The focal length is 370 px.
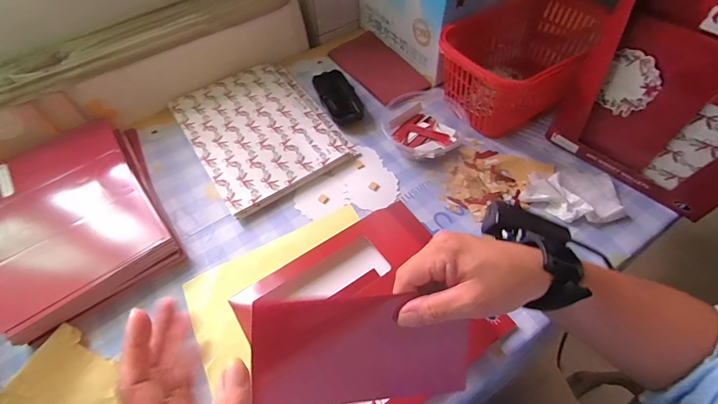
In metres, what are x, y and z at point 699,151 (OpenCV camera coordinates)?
(0.361, -0.054, 0.387)

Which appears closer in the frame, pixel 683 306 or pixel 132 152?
pixel 683 306

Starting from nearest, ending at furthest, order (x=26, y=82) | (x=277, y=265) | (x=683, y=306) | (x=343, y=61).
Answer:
(x=683, y=306) → (x=277, y=265) → (x=26, y=82) → (x=343, y=61)

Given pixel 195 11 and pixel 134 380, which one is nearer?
pixel 134 380

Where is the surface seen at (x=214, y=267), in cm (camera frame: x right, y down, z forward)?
(-17.0, 7.6, 43.0)

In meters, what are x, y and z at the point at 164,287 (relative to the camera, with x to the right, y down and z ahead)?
(-0.224, 0.098, 0.422)

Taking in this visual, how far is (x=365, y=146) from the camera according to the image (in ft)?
1.730

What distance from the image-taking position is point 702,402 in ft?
0.921

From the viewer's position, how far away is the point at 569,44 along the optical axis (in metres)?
0.564

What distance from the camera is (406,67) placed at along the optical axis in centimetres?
61.6

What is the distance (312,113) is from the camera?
1.803ft

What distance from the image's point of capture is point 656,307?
296 millimetres

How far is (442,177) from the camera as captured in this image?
49.4cm

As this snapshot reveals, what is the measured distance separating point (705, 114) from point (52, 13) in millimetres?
819

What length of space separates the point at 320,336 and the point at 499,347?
0.637 ft

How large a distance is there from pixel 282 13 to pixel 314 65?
0.308 ft

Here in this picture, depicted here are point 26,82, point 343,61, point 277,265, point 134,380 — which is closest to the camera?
point 134,380

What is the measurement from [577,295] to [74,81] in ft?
2.078

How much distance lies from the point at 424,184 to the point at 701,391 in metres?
0.320

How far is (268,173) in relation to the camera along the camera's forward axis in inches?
19.27

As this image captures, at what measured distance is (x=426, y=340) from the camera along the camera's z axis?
0.977 feet

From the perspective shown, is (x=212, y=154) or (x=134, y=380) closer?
(x=134, y=380)

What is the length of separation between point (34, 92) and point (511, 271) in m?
0.603
